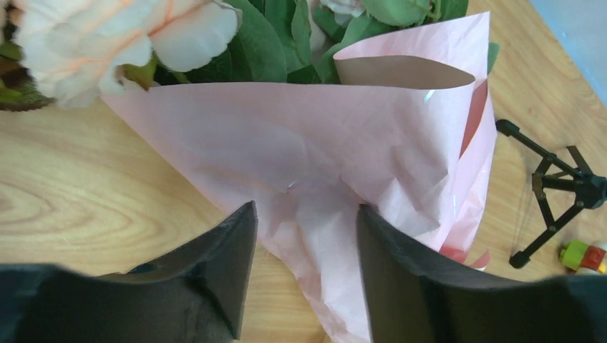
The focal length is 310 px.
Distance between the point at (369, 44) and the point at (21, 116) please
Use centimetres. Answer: 17.4 cm
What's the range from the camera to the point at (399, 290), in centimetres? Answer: 8.4 cm
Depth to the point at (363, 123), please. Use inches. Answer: 4.6 in
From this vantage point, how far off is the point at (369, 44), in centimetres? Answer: 16.1 cm
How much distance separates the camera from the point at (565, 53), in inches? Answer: 15.4 in
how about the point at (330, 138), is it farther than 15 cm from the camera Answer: no
